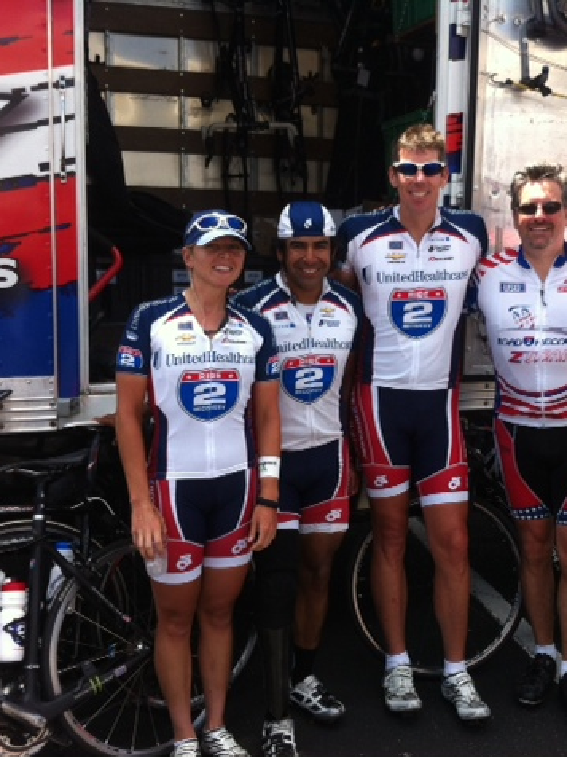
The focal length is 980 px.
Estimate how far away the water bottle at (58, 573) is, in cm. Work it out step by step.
Edges: (63, 541), (51, 601)
Real span ≈ 18.7 cm
Span in the image = √((63 - 51)² + (601 - 541)²) = 61 px
Depth = focal length · real span / span in the image = 980 · 18.7 / 61 = 300.4 cm
